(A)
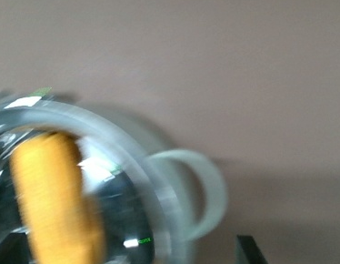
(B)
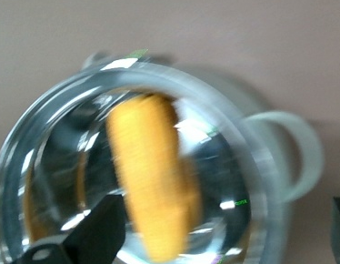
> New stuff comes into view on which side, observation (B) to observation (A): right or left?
right
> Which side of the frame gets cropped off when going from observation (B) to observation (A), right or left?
left
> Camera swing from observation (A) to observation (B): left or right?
left
